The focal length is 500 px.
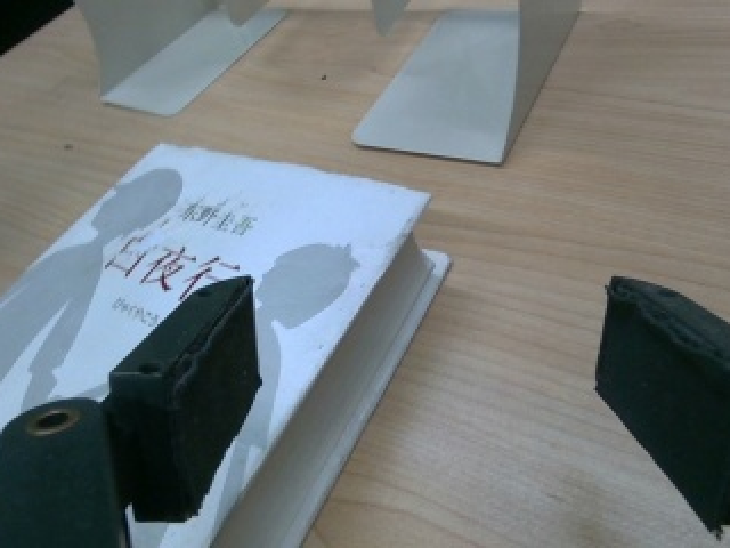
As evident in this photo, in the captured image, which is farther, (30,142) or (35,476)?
(30,142)

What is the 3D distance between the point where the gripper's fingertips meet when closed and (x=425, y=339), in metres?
0.076

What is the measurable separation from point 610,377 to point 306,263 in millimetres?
94

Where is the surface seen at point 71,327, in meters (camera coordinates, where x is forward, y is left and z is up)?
(0.171, 0.099, -0.018)

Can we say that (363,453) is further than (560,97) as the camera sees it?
No

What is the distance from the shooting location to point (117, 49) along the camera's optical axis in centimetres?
36.8

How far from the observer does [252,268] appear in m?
0.162

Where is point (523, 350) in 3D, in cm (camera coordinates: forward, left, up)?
(17.2, -5.6, -2.7)

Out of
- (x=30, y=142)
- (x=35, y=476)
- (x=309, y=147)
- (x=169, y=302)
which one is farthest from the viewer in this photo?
(x=30, y=142)

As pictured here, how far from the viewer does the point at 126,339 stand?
159 millimetres

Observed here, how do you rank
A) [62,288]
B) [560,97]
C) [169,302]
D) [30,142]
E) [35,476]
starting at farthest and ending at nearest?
[30,142]
[560,97]
[62,288]
[169,302]
[35,476]

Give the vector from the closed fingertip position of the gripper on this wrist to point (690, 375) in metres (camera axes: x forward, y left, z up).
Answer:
(-0.041, -0.035, -0.007)

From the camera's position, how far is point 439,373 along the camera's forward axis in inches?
6.91

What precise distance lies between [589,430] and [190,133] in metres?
0.275

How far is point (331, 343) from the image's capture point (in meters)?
0.138

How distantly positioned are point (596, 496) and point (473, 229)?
0.109 meters

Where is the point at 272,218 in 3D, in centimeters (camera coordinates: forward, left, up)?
(17.3, 3.2, 1.9)

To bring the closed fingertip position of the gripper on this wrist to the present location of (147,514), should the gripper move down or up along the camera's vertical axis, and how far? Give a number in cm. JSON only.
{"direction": "down", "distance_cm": 2.6}

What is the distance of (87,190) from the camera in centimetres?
30.4

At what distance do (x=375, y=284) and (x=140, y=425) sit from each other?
0.289ft

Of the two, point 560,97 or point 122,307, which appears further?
point 560,97

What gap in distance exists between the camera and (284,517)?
0.146 meters

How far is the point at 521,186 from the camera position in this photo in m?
0.214

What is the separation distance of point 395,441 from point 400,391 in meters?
0.018

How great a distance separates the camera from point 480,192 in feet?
0.716

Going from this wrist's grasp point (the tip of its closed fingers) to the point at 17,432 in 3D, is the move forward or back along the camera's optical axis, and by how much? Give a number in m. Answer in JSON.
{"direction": "back", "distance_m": 0.050}

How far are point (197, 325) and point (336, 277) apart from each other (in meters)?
0.074
